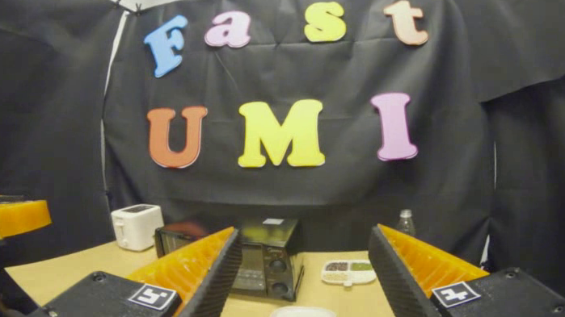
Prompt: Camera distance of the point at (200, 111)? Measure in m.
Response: 1.096 m

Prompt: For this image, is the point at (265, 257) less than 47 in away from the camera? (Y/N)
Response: Y

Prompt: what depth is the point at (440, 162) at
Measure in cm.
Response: 90.9 cm

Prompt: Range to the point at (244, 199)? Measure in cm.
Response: 104.1 cm

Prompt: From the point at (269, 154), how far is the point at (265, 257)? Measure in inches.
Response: 23.1 in

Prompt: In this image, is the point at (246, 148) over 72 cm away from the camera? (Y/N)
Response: Y

